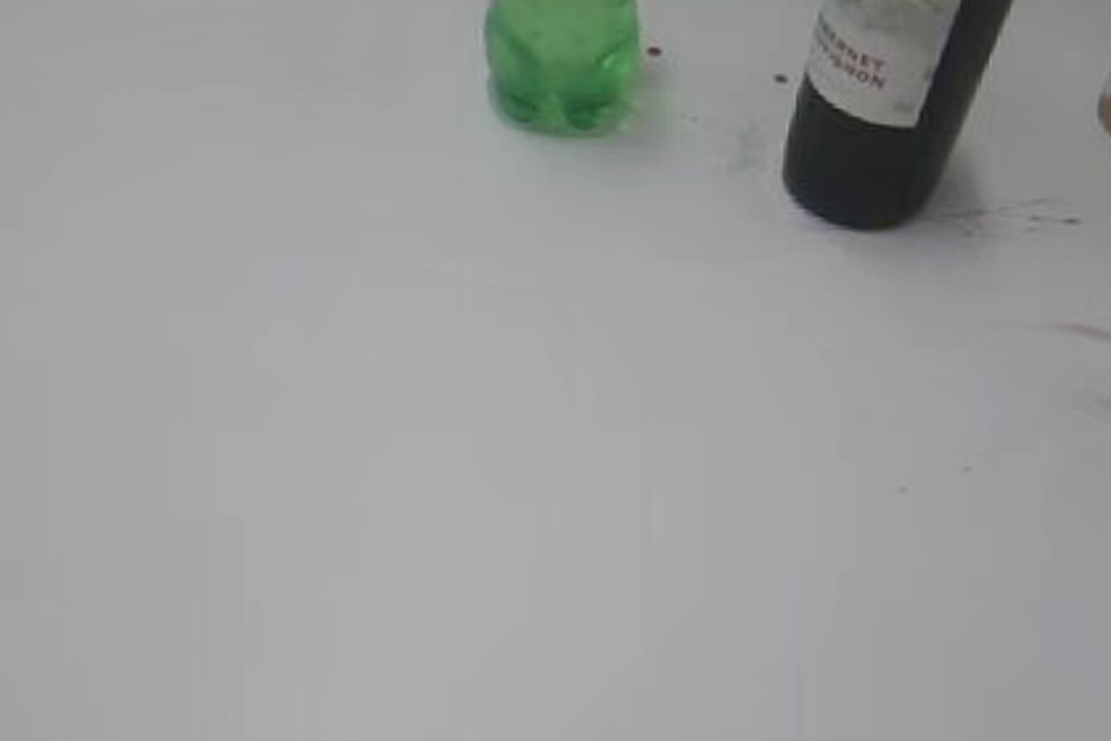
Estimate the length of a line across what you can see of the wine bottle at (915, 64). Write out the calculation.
Physical size ≈ 5.6 cm
Edges: (818, 28), (974, 87)
Size in pixels = √((974 - 818)² + (87 - 28)²) = 167 px
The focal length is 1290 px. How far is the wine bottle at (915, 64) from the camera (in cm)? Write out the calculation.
Distance from the camera = focal length · physical size / size in pixels = 1290 · 5.6 / 167 = 43.3 cm
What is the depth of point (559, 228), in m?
0.48
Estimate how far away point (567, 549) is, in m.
0.38
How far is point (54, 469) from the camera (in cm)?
39.0
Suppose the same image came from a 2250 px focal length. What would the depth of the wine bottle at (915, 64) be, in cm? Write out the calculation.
Distance from the camera = focal length · physical size / size in pixels = 2250 · 5.6 / 167 = 75.4 cm
